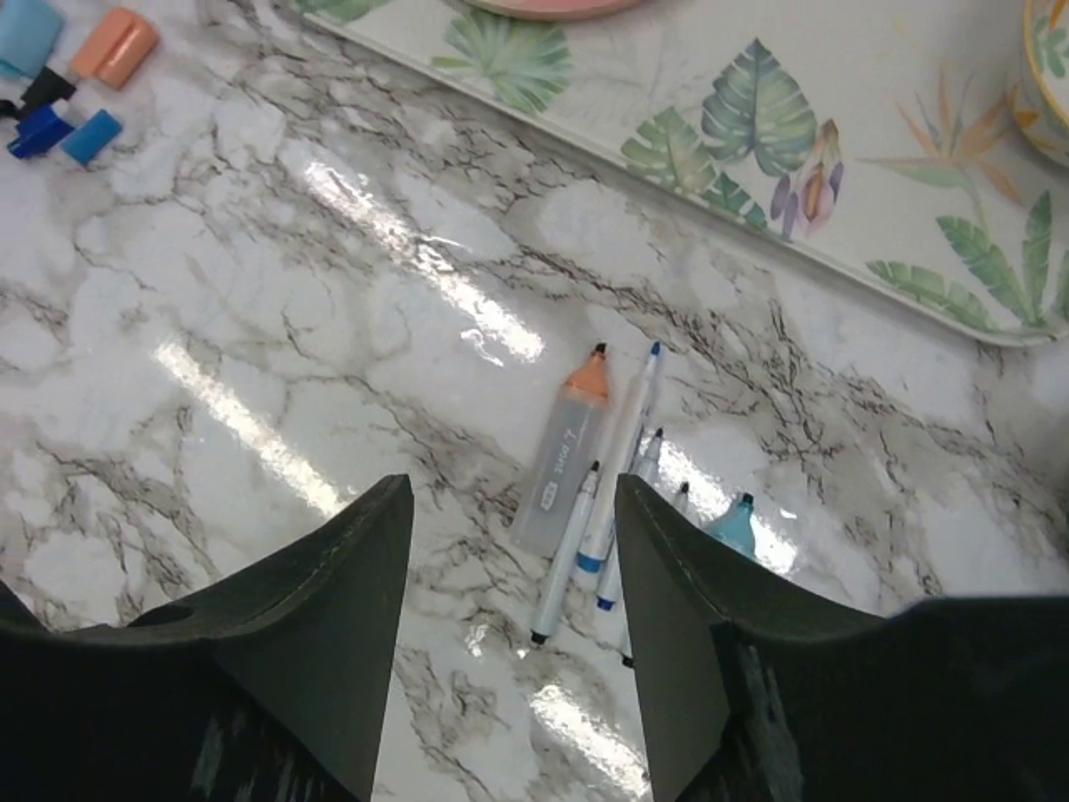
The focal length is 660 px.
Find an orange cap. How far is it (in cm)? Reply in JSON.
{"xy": [124, 37], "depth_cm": 34.1}
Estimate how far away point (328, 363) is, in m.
0.330
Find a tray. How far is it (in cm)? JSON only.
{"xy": [841, 126], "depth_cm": 31.8}
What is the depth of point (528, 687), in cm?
30.6
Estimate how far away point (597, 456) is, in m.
0.305
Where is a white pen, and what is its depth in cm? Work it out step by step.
Pixel: (547, 614)
Endpoints: (539, 641), (591, 465)
Apparent size = sqrt((591 - 539)^2 + (641 - 465)^2) = 184 px
Real size: about 8.4 cm
Depth = focal length * real size / apparent size = 660 * 8.4 / 184 = 30.1 cm
